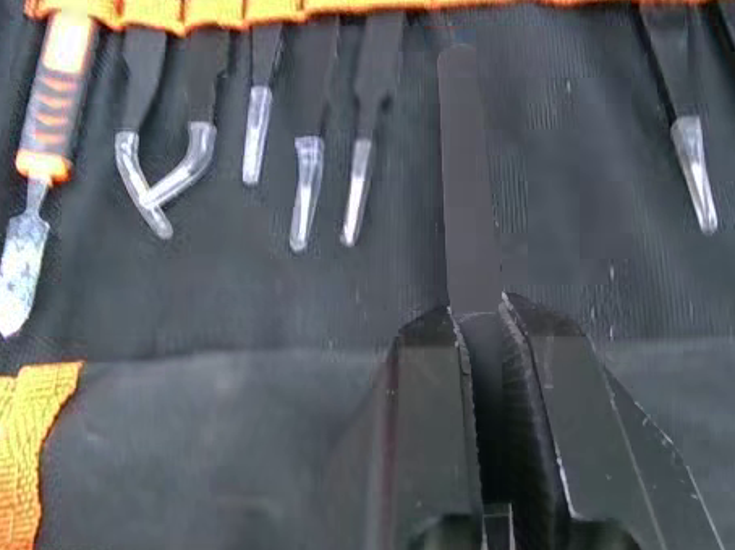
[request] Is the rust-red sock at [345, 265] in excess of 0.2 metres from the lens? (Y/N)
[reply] I don't see a rust-red sock.
[request] I want to know how far the slim black tweezer at [460, 180] is from the camera. Answer in a sentence.
[reply] The estimated depth of the slim black tweezer at [460, 180] from the camera is 0.112 metres.
[request] What distance is the point at [654, 463] from the camera at? Answer in a sentence.
[reply] The z-distance from the camera to the point at [654, 463] is 0.061 metres.
